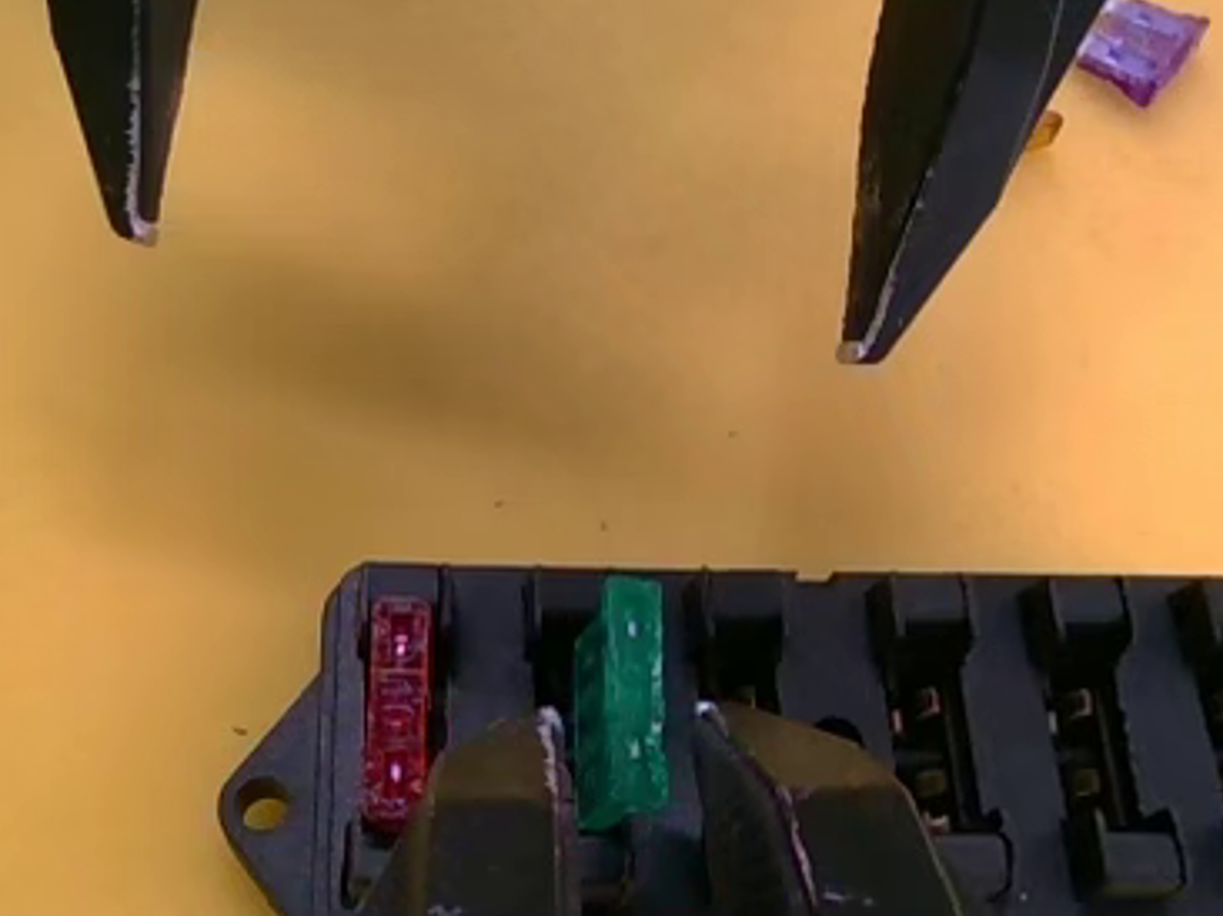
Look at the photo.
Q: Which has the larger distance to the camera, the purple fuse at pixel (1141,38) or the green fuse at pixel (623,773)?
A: purple fuse
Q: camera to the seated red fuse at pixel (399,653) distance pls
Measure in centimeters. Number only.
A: 12.4
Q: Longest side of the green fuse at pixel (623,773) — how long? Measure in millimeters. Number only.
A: 23
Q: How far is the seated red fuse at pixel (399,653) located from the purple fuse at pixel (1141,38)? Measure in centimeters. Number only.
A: 15.2
